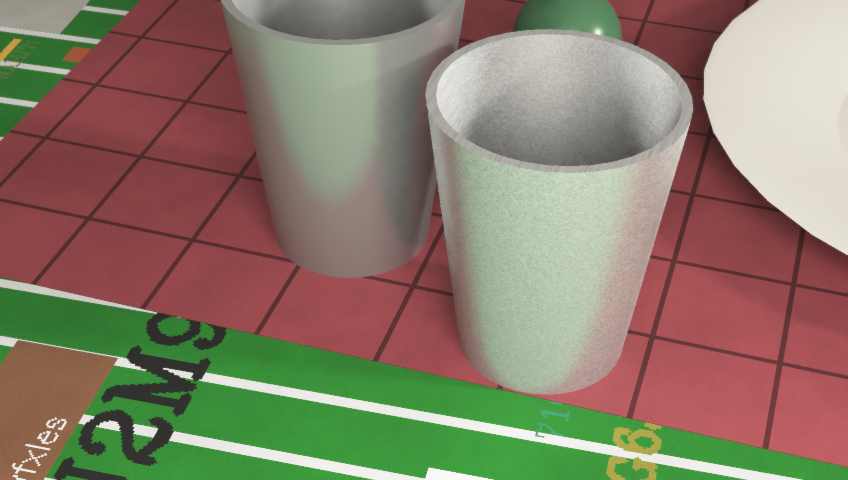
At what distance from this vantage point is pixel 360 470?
0.396 metres

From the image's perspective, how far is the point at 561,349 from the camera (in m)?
0.405

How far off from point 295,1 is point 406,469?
0.161m

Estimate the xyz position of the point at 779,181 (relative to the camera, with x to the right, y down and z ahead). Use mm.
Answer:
(122, -20, 479)

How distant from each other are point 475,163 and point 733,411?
4.61 inches

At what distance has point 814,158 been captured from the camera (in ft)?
1.647

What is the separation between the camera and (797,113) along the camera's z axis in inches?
20.69

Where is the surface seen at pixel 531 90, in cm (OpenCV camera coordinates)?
(3.2, -4.5, 42.0)

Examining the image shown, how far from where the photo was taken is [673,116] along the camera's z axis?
0.390m

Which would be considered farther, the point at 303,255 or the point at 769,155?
the point at 769,155

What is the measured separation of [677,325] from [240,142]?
7.17 inches

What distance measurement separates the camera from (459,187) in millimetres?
377

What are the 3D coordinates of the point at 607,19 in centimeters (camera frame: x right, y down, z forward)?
(7.0, -8.4, 52.9)

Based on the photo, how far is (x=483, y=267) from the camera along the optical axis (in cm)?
39.1

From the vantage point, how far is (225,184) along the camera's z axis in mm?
504

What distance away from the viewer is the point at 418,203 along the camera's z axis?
0.454 metres

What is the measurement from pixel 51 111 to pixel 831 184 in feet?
0.965

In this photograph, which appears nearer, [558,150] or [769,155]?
[558,150]

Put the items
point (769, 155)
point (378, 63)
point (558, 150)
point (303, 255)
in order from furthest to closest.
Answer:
point (769, 155), point (303, 255), point (558, 150), point (378, 63)

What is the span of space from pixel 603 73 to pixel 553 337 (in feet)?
0.262

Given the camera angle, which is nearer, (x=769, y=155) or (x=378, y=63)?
(x=378, y=63)

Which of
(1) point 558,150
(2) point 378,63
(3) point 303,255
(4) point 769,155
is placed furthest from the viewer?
(4) point 769,155
